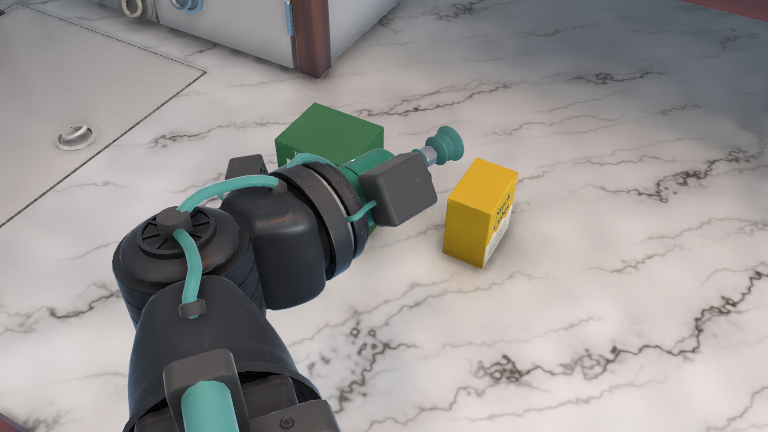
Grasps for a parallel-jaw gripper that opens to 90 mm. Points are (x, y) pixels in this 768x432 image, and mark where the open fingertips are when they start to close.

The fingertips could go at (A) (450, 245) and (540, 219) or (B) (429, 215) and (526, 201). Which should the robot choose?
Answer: B

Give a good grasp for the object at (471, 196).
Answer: [[434, 194], [527, 228]]

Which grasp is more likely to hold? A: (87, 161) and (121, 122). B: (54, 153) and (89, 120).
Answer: B

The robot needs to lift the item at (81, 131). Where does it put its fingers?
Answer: [[59, 151], [87, 122]]

